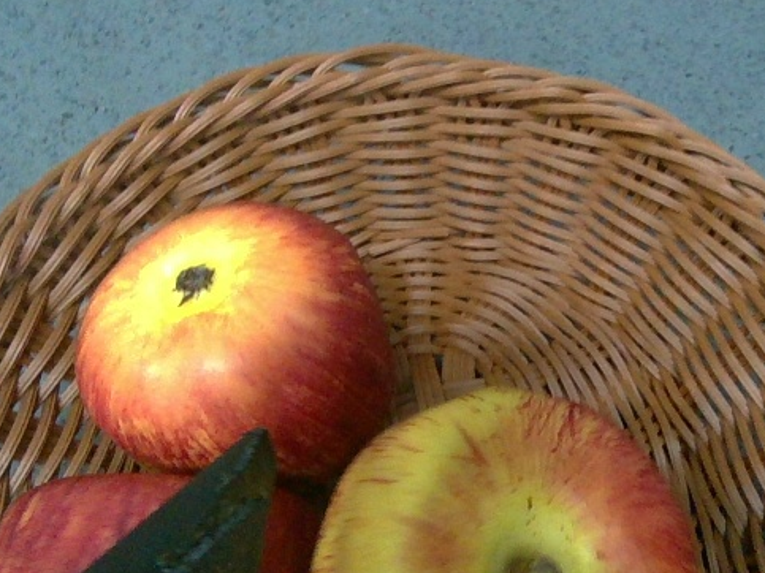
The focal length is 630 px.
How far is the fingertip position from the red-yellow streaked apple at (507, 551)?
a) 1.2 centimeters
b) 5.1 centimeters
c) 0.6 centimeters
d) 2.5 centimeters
d
